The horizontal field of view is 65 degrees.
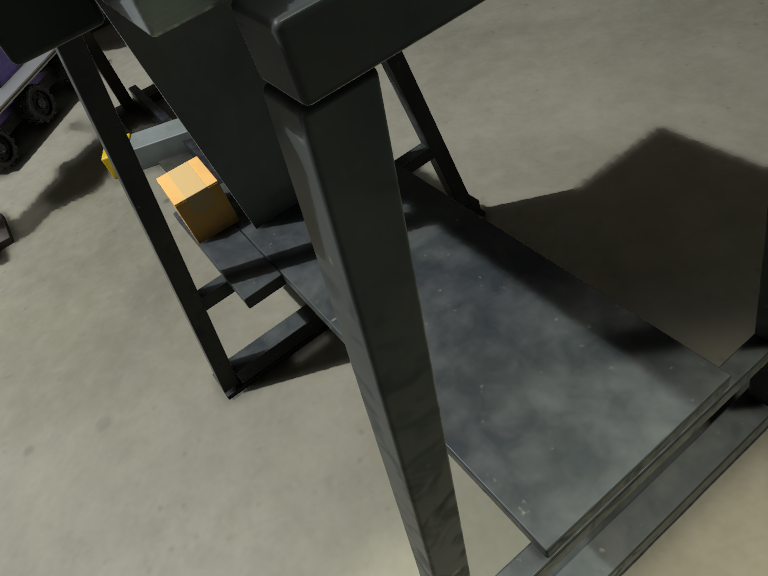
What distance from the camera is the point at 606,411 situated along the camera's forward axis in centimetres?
70.1

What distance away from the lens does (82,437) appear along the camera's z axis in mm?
1204

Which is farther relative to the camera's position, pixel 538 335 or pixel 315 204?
pixel 538 335

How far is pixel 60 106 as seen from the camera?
2308 millimetres

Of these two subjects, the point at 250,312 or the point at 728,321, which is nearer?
the point at 728,321

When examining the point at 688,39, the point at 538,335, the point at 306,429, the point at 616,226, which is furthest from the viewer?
the point at 688,39

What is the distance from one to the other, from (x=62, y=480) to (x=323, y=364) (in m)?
0.538

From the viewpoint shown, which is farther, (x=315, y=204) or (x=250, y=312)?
(x=250, y=312)

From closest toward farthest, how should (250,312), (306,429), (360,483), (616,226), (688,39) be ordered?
(360,483) < (306,429) < (616,226) < (250,312) < (688,39)

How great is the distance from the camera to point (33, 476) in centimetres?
116.9

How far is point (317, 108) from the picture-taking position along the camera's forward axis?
8.04 inches

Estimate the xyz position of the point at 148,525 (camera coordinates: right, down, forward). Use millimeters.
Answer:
(-406, 409, 1040)

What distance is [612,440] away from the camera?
677mm

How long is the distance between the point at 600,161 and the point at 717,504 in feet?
2.599

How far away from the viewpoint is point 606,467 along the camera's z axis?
65.9cm

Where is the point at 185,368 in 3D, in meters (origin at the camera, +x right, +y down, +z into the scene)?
(-0.414, 0.168, 1.260)

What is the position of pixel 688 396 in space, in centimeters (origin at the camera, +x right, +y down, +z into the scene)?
(34.8, 12.4, 68.9)

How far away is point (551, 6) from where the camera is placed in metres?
1.903

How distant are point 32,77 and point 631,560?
232.9cm

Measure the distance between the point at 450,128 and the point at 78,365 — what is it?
1.073 meters

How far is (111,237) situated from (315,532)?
106.9cm

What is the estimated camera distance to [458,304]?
859mm

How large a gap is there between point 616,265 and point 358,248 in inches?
40.53
